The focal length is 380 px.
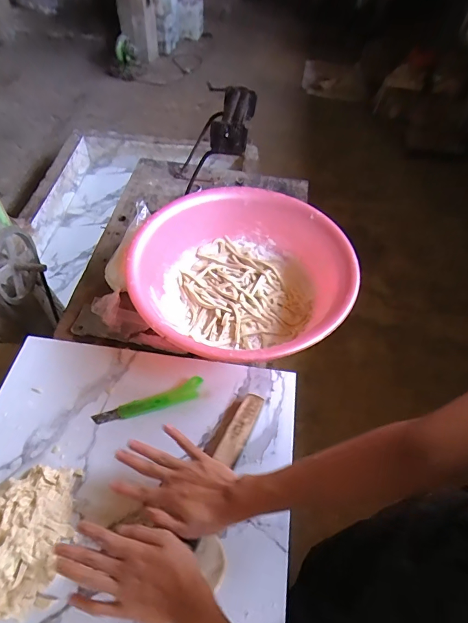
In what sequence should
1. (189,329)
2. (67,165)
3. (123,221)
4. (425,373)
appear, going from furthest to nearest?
(67,165) → (425,373) → (123,221) → (189,329)

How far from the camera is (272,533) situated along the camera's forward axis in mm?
537

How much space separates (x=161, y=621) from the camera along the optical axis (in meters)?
0.43

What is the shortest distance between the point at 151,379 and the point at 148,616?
333 millimetres

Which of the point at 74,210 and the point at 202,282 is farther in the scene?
the point at 74,210

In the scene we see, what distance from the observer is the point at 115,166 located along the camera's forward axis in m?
2.40

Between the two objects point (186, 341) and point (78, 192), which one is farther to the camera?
point (78, 192)

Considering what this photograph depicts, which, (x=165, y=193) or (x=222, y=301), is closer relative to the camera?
(x=222, y=301)

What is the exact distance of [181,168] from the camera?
41.98 inches

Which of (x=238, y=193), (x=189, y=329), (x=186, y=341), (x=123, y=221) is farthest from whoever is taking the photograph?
(x=123, y=221)

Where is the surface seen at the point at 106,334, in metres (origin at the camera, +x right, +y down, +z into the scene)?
(-0.243, 0.044, 0.725)

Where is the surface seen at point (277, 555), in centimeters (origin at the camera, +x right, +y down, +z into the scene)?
(5.9, 33.6, 52.0)

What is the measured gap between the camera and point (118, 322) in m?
0.74

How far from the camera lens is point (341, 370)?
1.65 m

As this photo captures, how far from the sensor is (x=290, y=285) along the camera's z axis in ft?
2.71

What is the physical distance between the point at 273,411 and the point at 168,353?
215 millimetres

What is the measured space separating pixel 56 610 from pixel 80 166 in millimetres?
2350

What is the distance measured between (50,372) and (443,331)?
5.806ft

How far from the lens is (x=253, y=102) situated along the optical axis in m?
0.88

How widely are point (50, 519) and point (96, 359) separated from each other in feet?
0.86

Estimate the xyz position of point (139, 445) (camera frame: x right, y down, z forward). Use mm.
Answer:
(-135, 191, 542)

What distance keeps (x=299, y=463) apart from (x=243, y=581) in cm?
18.1

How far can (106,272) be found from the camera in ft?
2.56
